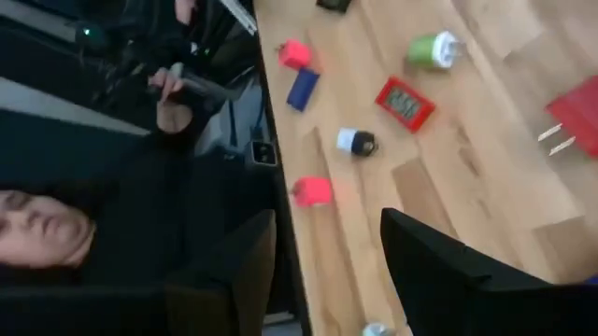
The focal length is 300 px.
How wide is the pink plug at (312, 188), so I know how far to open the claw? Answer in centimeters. Maybe 5.1 cm.
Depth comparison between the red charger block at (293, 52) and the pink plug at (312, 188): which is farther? I think the red charger block.
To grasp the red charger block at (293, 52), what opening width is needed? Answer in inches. The red charger block at (293, 52): about 2.0 in.
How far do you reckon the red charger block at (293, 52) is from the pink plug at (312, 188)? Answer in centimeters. Just about 22.1 cm.
